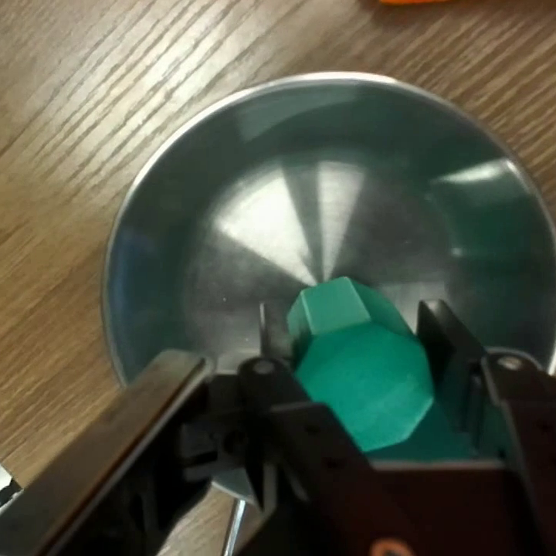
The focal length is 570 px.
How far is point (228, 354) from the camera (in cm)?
20.4
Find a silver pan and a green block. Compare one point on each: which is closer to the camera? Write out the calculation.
Silver pan: at (181, 254), depth ≈ 19.8 cm
Green block: at (367, 390), depth ≈ 14.8 cm
Comparison: 14.8 < 19.8
Closer: green block
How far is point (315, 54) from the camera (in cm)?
18.2
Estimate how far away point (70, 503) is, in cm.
8.6
